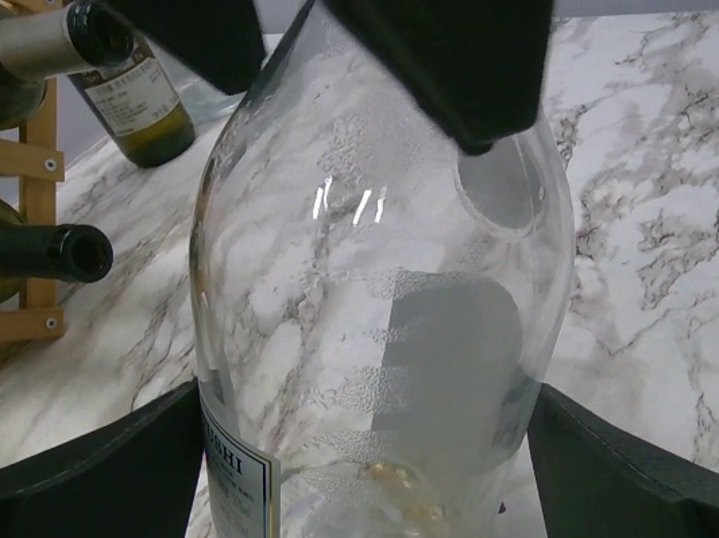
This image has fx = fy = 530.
**In a vertically flipped version of this photo, is the gold-capped bottle located at <134, 100> on the right or left?**
left

**Suppose the image were accidentally flipped left-to-right. On which side of centre would the gold-capped bottle located at <134, 100> then be, left or right?**
right

**If you scatter-plot the objects' pixel coordinates on matplotlib's default y-up axes without inverting them, which of the gold-capped bottle located at <134, 100> or the dark-necked bottle located at <2, 252> is plotted lower?**
the gold-capped bottle

